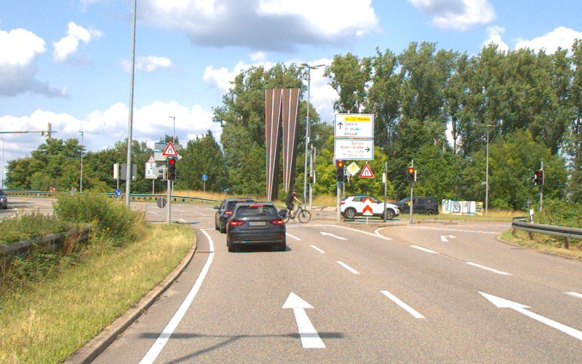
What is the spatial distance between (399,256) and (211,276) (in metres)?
6.79

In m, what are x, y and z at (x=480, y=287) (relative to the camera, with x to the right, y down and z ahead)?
(3.36, 1.77, 13.52)

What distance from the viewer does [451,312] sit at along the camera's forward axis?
10401 mm

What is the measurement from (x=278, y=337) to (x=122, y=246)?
39.9ft

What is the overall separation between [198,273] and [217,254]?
563cm

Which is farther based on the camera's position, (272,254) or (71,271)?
(272,254)

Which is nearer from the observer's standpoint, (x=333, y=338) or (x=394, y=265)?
(x=333, y=338)

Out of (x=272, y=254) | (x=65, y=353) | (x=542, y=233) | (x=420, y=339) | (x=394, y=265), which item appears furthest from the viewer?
(x=542, y=233)

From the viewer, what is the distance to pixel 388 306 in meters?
11.0

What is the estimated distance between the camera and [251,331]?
8994 millimetres

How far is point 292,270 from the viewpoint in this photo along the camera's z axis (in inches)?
649

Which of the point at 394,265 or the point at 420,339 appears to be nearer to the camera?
the point at 420,339

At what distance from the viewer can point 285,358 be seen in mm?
7364

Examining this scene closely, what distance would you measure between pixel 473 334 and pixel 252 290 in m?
5.04

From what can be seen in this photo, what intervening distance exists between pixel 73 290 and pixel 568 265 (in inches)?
510

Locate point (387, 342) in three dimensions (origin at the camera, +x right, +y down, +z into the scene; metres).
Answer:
(1.04, 1.65, 8.27)

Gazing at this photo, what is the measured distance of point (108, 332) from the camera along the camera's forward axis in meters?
8.35

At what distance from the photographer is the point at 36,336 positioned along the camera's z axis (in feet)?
24.2

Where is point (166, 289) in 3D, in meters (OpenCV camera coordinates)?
(-2.09, 1.72, 12.95)

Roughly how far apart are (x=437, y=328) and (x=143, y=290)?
4.66 metres

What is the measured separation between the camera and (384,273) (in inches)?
627

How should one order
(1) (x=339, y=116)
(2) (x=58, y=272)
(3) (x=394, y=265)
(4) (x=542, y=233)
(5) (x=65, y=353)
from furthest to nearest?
(1) (x=339, y=116)
(4) (x=542, y=233)
(3) (x=394, y=265)
(2) (x=58, y=272)
(5) (x=65, y=353)

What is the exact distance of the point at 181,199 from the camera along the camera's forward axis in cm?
7564
